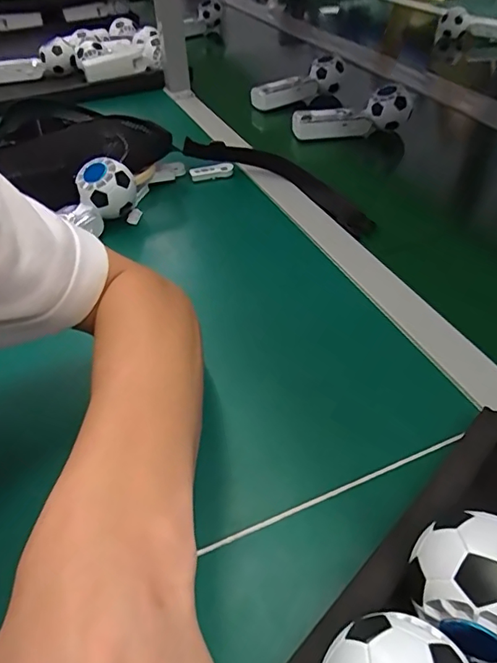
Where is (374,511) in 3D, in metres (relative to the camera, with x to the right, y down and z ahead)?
(0.077, 0.109, 0.299)

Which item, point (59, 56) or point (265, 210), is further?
point (59, 56)

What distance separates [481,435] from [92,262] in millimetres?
272

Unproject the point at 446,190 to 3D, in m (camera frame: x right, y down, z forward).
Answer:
(0.416, -0.296, 1.037)

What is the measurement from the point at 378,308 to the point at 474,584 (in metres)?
0.276

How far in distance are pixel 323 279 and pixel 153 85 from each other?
66.2 cm

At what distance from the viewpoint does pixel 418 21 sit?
1743 mm

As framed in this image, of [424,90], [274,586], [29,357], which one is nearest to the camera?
[274,586]

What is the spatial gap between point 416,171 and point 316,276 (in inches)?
27.81

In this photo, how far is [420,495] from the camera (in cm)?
30.0

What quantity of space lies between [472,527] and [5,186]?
29.4 centimetres

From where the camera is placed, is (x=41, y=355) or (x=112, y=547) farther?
(x=41, y=355)

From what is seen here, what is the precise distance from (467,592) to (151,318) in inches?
8.15

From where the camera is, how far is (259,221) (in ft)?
1.936

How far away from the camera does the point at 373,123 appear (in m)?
0.747

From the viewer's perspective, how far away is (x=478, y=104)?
814mm

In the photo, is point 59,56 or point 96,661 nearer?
point 96,661

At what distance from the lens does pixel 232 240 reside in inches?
23.21

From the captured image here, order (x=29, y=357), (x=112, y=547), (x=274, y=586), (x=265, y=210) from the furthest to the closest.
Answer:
(x=265, y=210) → (x=29, y=357) → (x=274, y=586) → (x=112, y=547)

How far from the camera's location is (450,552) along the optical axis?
21.6cm

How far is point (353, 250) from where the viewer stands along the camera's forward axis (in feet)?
1.683

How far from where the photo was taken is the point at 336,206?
22.30 inches

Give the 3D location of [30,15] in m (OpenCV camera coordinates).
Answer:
(-0.578, -0.839, 1.308)
